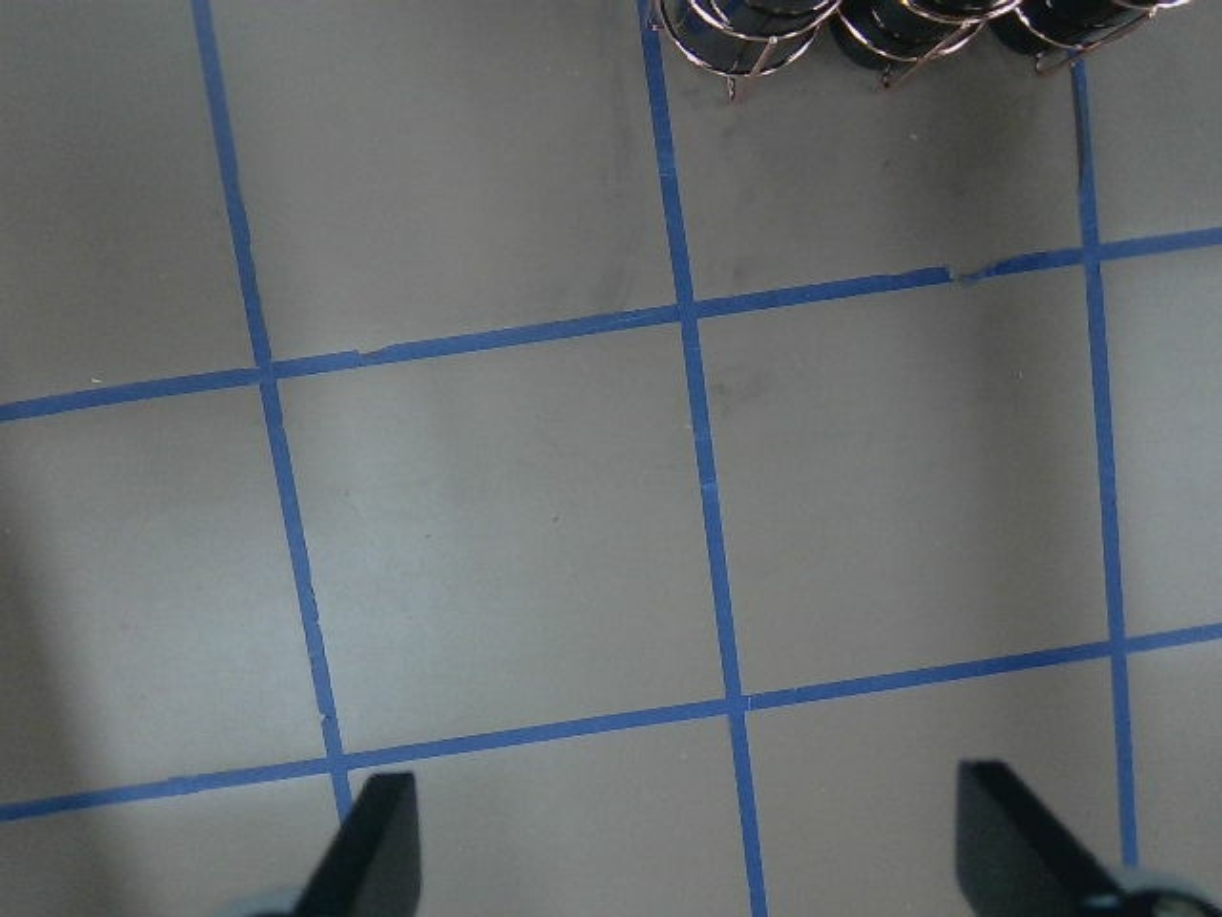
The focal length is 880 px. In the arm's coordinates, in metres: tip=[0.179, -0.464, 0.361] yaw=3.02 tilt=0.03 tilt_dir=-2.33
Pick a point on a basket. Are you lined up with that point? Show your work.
Basket: pixel (900, 29)
Going straight down, the gripper lands at: (627, 515)
Gap right in the picture ≈ 0.135 m
Gap up in the picture ≈ 0.247 m
Picture right, in the arm's axes = (cos(yaw), sin(yaw)) = (cos(3.02), sin(3.02)) = (-0.993, 0.121)
Picture up, in the arm's axes = (-sin(yaw), cos(yaw)) = (-0.121, -0.993)
Move = gap right × picture right + gap up × picture up = 0.135 × (-0.993, 0.121) + 0.247 × (-0.121, -0.993) = (-0.164, -0.229) m
New position = tip + move = (0.179, -0.464) + (-0.164, -0.229) = (0.015, -0.693) m
Length of the move = √((-0.164)² + (-0.229)²) = 0.282 m
Lined up (within 0.02 m)? 0.282 ≥ 0.02, so no
